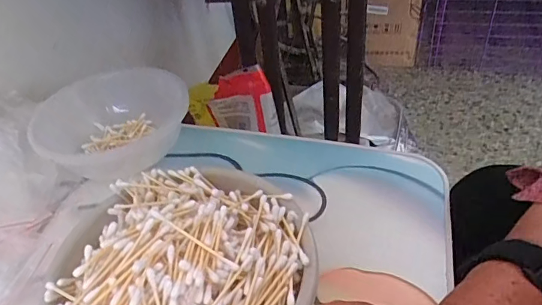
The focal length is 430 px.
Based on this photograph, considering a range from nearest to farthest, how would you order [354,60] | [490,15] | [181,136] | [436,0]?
1. [181,136]
2. [354,60]
3. [436,0]
4. [490,15]

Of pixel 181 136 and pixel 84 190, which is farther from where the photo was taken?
pixel 181 136

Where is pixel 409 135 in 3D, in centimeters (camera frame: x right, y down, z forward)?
(40.8, -5.0, 126.7)

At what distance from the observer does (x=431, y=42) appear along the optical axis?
150.3 cm

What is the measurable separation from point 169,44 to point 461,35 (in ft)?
3.417

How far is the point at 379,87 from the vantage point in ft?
4.781

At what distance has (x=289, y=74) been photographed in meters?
1.421

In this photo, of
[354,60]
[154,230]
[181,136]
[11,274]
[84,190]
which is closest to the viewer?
[154,230]

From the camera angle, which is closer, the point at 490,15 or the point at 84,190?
the point at 84,190

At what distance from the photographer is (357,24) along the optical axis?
2.552 feet

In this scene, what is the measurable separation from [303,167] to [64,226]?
0.249 m

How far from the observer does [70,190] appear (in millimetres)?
464

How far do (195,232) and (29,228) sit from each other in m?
0.206

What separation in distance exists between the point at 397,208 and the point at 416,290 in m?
0.092

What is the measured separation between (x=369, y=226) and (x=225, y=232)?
16.6cm

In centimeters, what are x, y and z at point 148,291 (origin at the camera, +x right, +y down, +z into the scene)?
(-7.5, 8.5, 26.4)

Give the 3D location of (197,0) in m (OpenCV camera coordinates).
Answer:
(-0.171, -0.353, 0.998)

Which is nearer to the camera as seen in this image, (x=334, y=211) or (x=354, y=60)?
(x=334, y=211)

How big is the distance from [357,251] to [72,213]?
11.36 inches

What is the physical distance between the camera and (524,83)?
1.400m

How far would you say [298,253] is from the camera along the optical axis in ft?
0.989

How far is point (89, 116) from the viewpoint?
52.6cm

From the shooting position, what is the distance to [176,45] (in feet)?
3.475
